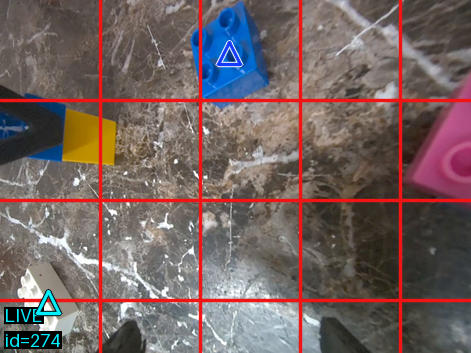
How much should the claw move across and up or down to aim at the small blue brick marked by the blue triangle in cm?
left 0.2 / up 9.8
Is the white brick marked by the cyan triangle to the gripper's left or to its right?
left
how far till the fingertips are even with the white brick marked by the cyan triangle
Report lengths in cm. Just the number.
8.6
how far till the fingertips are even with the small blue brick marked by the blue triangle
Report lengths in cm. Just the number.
6.1
